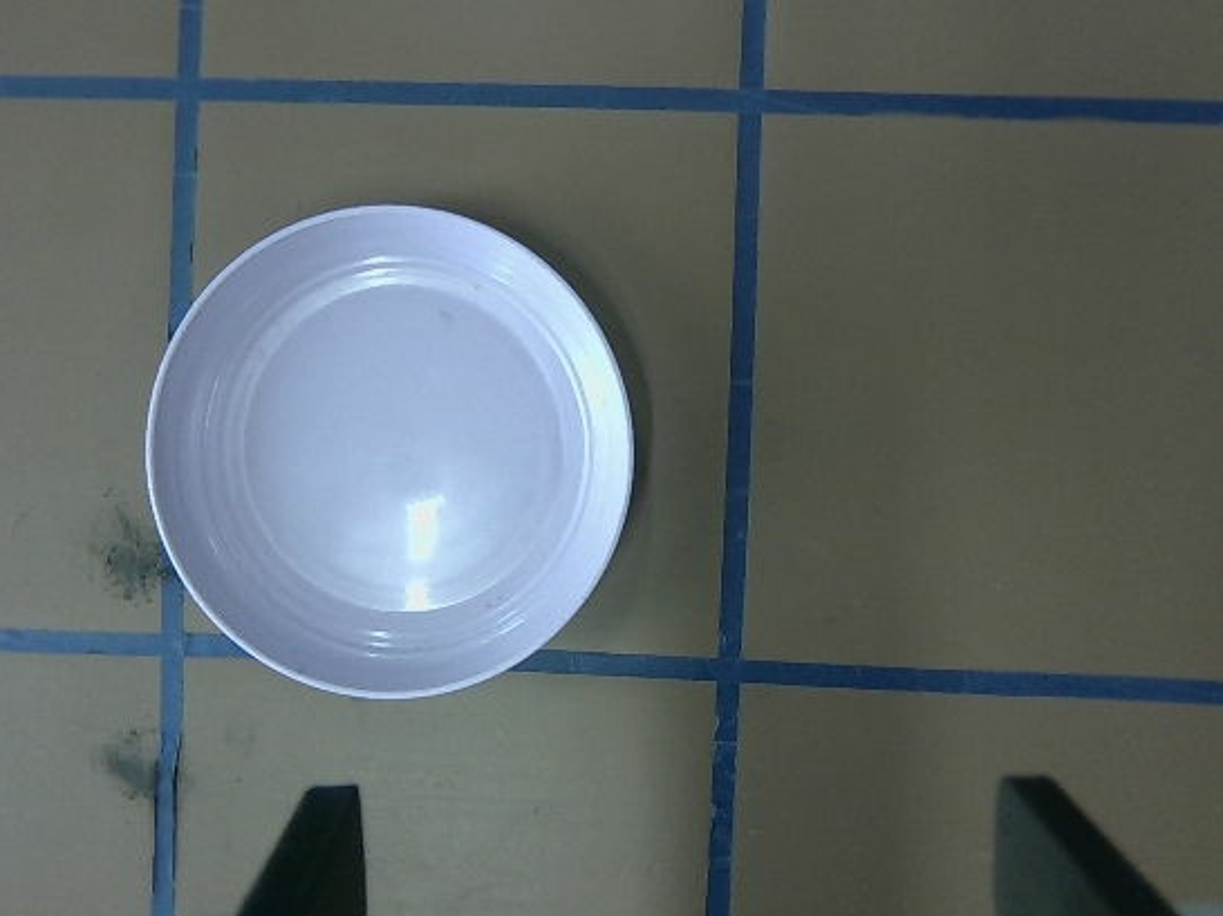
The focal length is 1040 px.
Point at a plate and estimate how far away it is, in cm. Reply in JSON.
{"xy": [393, 446], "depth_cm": 44.2}
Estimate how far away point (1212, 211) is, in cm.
42.5
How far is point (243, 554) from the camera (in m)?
0.439
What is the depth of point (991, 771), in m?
0.433
